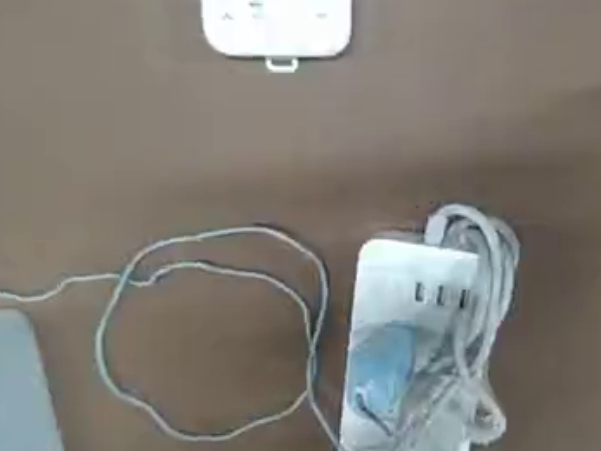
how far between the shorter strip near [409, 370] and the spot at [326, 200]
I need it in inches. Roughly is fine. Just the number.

5

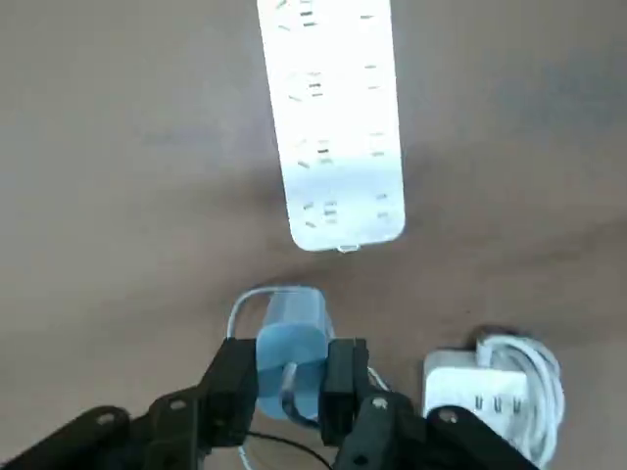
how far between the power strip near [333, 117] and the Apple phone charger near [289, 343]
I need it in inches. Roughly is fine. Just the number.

7

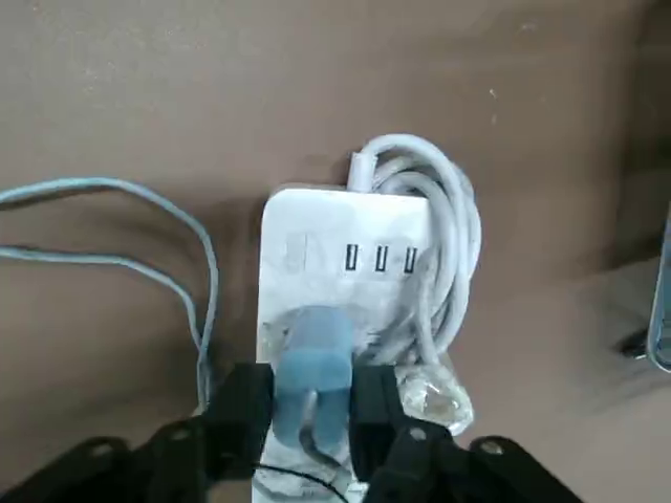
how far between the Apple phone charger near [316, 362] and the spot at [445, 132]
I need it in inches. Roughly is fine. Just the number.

6

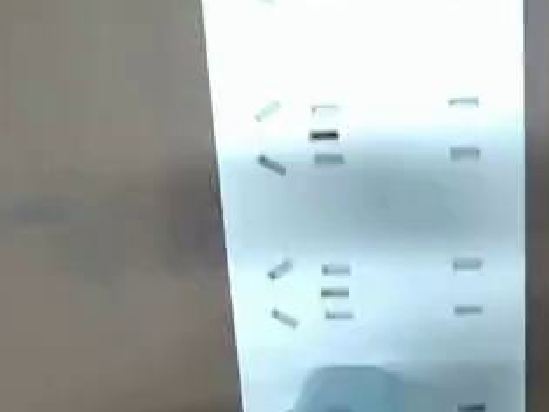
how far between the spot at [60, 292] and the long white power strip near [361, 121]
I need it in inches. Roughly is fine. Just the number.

4

